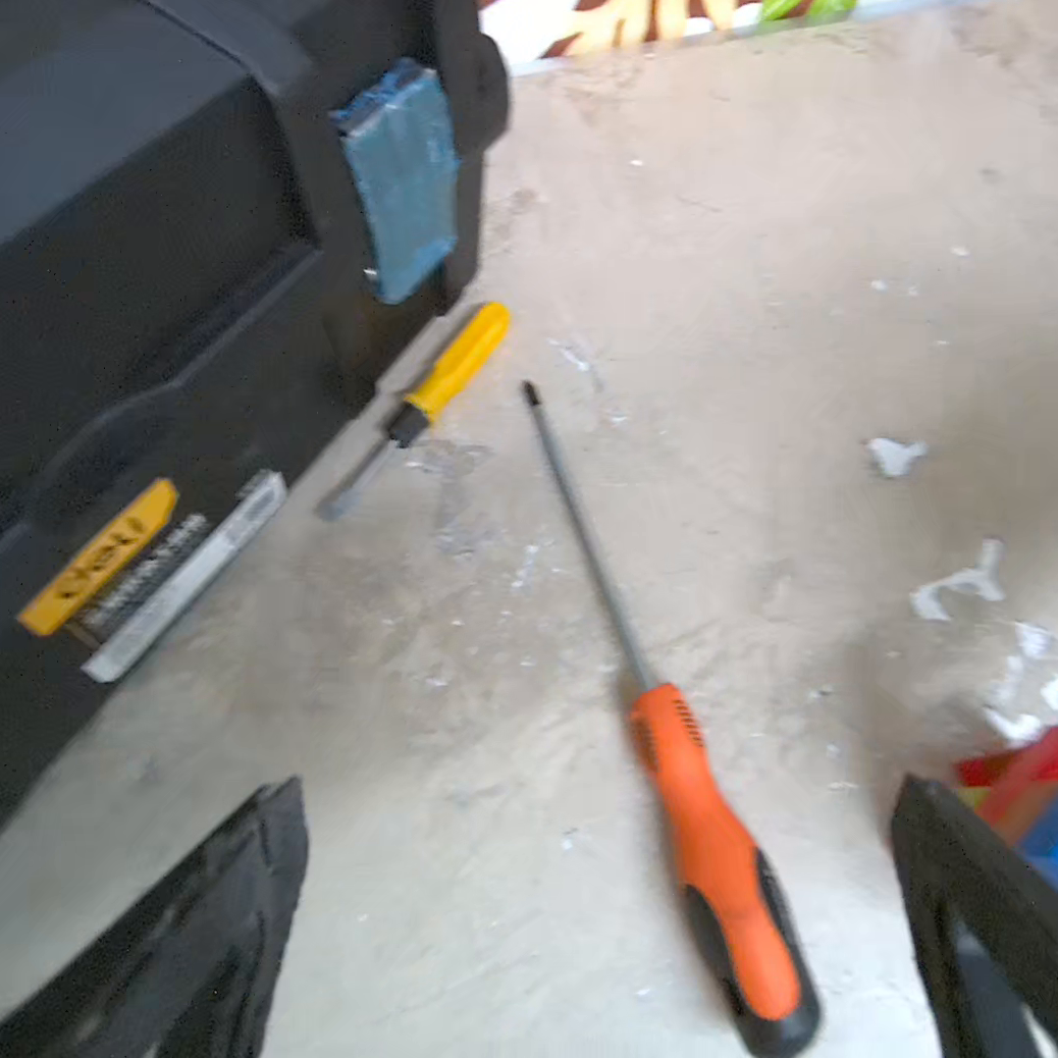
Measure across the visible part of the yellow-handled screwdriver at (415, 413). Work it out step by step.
Physical span ≈ 12.6 cm
Edge pixels: (327, 520), (505, 307)
Span in the image = sqrt((505 - 327)^2 + (520 - 307)^2) = 278 px
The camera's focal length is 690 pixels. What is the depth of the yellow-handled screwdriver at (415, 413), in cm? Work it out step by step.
Distance = focal length * physical span / span in the image = 690 * 12.6 / 278 = 31.3 cm
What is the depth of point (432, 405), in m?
0.31
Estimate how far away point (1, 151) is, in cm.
14.3
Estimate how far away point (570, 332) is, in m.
0.36
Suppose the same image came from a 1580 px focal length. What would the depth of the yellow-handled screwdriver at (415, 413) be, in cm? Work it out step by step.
Distance = focal length * physical span / span in the image = 1580 * 12.6 / 278 = 71.6 cm
